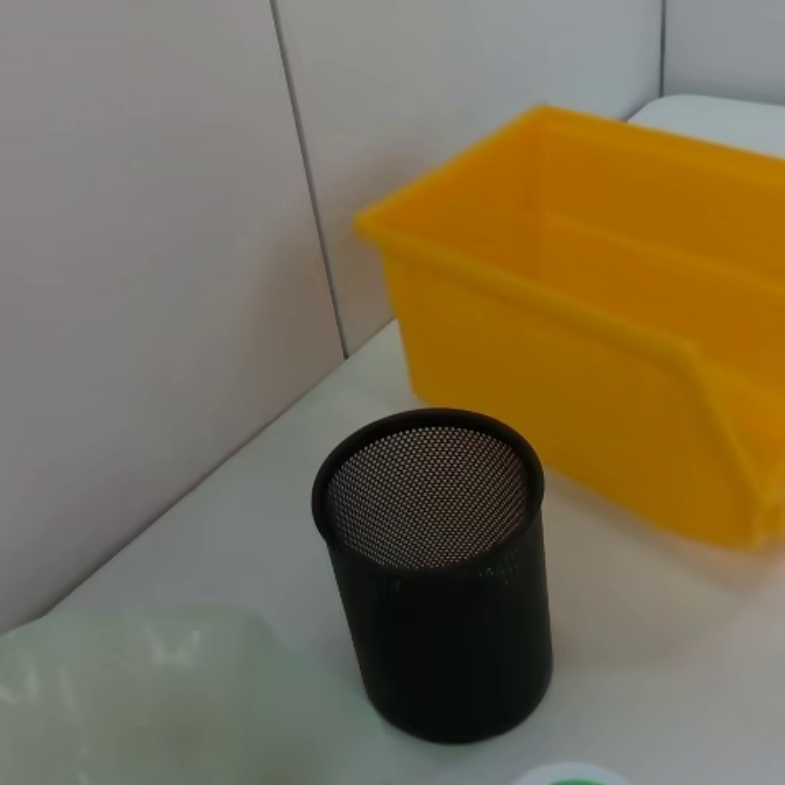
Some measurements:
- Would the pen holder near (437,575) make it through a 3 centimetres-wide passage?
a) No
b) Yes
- a) No
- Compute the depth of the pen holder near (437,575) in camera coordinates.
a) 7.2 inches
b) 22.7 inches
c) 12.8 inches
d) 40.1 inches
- c) 12.8 inches
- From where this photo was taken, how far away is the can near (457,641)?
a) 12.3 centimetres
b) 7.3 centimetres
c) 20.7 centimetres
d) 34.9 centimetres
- d) 34.9 centimetres
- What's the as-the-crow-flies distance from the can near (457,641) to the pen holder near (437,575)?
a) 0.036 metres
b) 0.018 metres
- a) 0.036 metres
